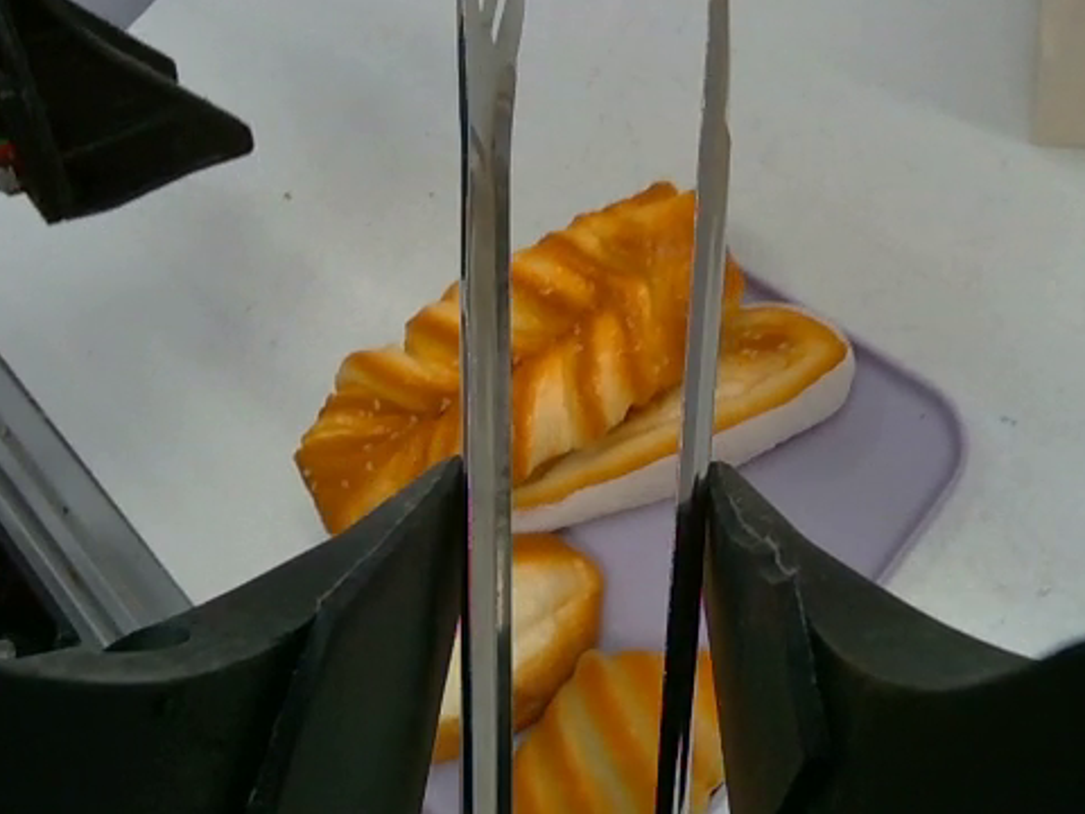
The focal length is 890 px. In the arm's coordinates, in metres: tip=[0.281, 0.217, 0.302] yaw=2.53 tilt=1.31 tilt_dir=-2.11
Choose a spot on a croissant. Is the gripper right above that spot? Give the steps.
Croissant: at (584, 772)
Where the gripper would land: (772, 667)
Offset right in the image ~ -0.072 m
Offset up in the image ~ -0.045 m
Image right, in the arm's axes = (cos(yaw), sin(yaw)) = (cos(2.53), sin(2.53)) = (-0.819, 0.574)
Image up, in the arm's axes = (-sin(yaw), cos(yaw)) = (-0.574, -0.819)
Move = offset right * image right + offset up * image up = -0.072 * (-0.819, 0.574) + (-0.045) * (-0.574, -0.819) = (0.085, -0.004) m
Target = tip + move = (0.281, 0.217) + (0.085, -0.004) = (0.366, 0.213) m
Distance to move = sqrt(0.085**2 + (-0.004)**2) = 0.085 m
Lined up (within 0.02 m)? 0.085 >= 0.02, so no
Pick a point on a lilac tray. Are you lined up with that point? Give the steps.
Lilac tray: at (860, 482)
Where the gripper would land: (772, 667)
Offset right in the image ~ 0.047 m
Offset up in the image ~ 0.082 m
Image right, in the arm's axes = (cos(yaw), sin(yaw)) = (cos(2.53), sin(2.53)) = (-0.819, 0.574)
Image up, in the arm's axes = (-sin(yaw), cos(yaw)) = (-0.574, -0.819)
Move = offset right * image right + offset up * image up = 0.047 * (-0.819, 0.574) + 0.082 * (-0.574, -0.819) = (-0.086, -0.040) m
Target = tip + move = (0.281, 0.217) + (-0.086, -0.040) = (0.195, 0.177) m
Distance to move = sqrt((-0.086)**2 + (-0.040)**2) = 0.095 m
Lined up (within 0.02 m)? 0.095 >= 0.02, so no
